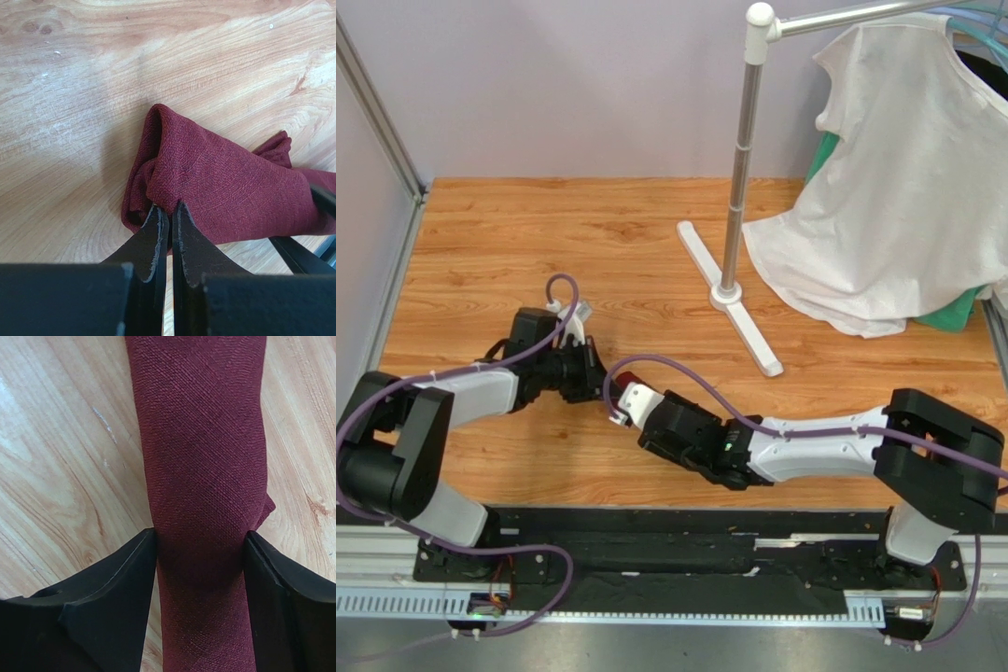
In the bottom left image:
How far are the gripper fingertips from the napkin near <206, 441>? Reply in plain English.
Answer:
Looks like 50 mm.
